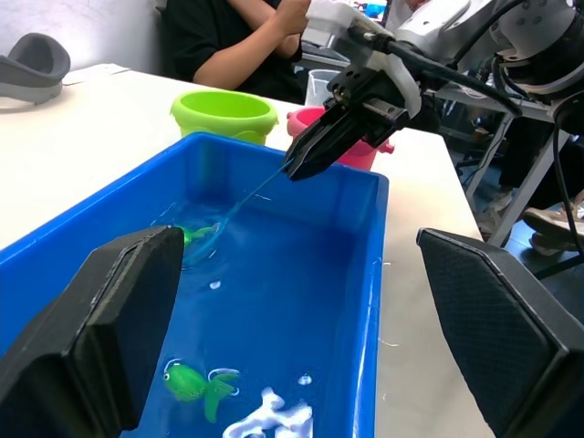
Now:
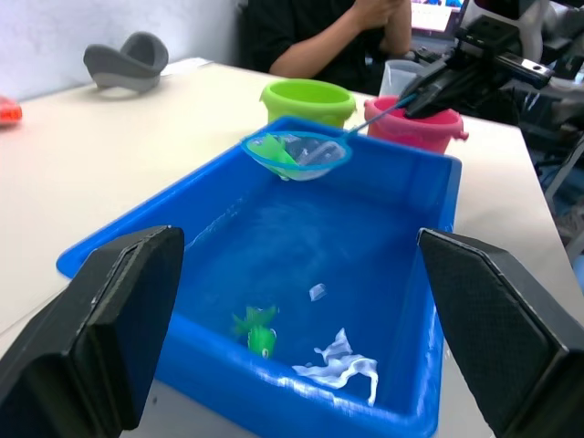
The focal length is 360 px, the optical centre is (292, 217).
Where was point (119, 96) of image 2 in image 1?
[7, 107]
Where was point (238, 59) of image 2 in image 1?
[159, 66]
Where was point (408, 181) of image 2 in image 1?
[335, 200]
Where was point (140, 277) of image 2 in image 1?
on the gripper
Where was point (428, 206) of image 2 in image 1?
[358, 226]
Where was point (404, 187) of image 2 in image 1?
[332, 207]
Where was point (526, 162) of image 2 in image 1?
[450, 170]
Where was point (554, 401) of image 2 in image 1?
on the gripper
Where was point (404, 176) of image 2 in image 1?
[331, 195]
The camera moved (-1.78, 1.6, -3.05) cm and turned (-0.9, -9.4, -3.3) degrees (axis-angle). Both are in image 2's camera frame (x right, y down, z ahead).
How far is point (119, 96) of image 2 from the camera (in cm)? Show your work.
Match in image 1: (7, 107)
Lens distortion: small
With the camera's turn undone = (7, 107) rotated by (0.9, 9.4, 3.3) degrees = (98, 99)
Disparity in x = 98 − 119 = -21 px
Pixels from centre = 98 − 292 = -194 px
Depth = (focal length × move right − pixels from centre × move ahead) / disparity = (360 × (-1.78) − (-194) × (-3.05)) / (-21) = (-640.8 − 591.7) / (-21) = -1232.5 / (-21) = 58.7 cm
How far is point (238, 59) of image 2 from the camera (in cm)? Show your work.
Match in image 1: (159, 66)
Lens distortion: small
With the camera's turn undone = (159, 66) rotated by (0.9, 9.4, 3.3) degrees = (231, 61)
Disparity in x = 231 − 238 = -7 px, too small to triangulate
Depth by eye ≈ 98.6 cm
